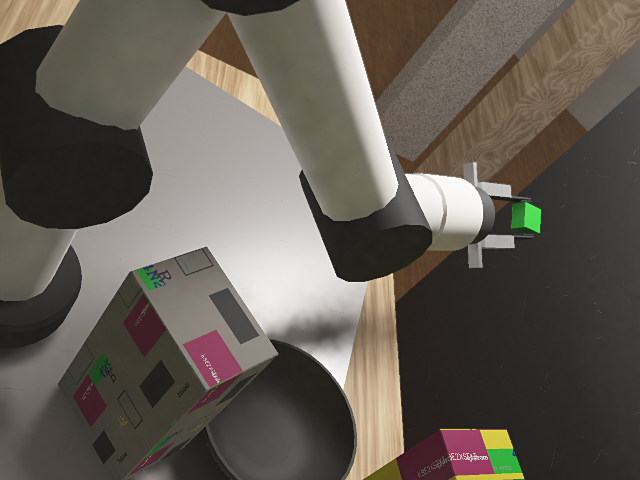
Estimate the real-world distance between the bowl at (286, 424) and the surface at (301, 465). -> ~0.040 metres
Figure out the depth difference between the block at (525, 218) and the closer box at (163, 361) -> ~0.352 metres
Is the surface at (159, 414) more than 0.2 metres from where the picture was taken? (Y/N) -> Y
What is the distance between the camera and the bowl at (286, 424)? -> ~0.691 metres
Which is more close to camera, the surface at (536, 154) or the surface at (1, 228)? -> the surface at (1, 228)
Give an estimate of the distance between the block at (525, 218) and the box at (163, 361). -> ~0.496 metres
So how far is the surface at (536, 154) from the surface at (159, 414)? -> ~3.127 metres
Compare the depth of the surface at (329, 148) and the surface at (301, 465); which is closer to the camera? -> the surface at (329, 148)
